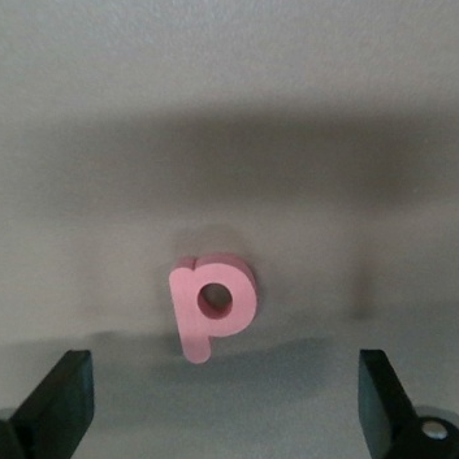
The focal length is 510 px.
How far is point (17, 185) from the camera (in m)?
0.14
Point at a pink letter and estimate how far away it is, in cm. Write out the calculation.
Pixel: (203, 321)
Edges: (176, 313), (257, 299)
Apparent size = sqrt((257 - 176)^2 + (313 - 299)^2) = 82 px
True size: about 2.5 cm
Depth = focal length * true size / apparent size = 510 * 2.5 / 82 = 15.5 cm
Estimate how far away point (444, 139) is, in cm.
14.2
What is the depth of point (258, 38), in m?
0.14
